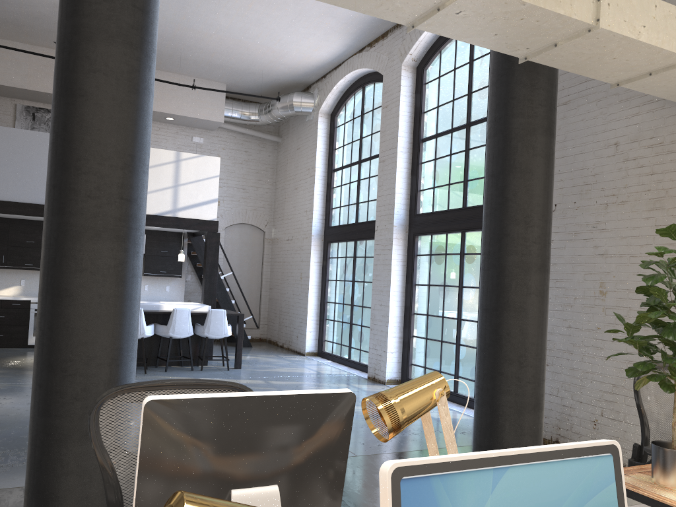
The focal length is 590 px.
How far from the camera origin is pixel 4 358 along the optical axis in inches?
355

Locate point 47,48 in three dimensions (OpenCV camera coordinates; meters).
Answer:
(-5.28, -3.90, 10.66)

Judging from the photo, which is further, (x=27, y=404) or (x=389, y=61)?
(x=389, y=61)

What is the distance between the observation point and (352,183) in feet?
34.9

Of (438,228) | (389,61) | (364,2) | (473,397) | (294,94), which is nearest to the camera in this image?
(364,2)

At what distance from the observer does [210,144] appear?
42.0 feet

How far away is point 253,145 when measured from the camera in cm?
1321

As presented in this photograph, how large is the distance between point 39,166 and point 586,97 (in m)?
7.67

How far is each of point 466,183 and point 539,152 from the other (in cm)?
320

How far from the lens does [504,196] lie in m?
4.46

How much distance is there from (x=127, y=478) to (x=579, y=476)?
1539 mm

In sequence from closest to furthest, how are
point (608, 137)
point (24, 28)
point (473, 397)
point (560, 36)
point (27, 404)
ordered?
1. point (560, 36)
2. point (608, 137)
3. point (27, 404)
4. point (473, 397)
5. point (24, 28)

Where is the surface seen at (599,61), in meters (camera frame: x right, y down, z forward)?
(1.72, -1.32, 3.84)

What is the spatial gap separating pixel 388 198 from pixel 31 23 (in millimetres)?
6553

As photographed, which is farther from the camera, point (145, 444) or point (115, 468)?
point (115, 468)

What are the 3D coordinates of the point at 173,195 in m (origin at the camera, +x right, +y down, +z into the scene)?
(-2.75, -1.13, 9.77)

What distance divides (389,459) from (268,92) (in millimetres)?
9474

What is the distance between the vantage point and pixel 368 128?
10.2 m

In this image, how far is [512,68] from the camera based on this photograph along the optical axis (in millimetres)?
4482

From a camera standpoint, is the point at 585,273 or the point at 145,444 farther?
the point at 585,273

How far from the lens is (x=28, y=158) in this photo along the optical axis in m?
8.84

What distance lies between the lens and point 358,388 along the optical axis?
26.6 ft

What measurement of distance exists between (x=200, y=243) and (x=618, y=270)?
27.6 ft
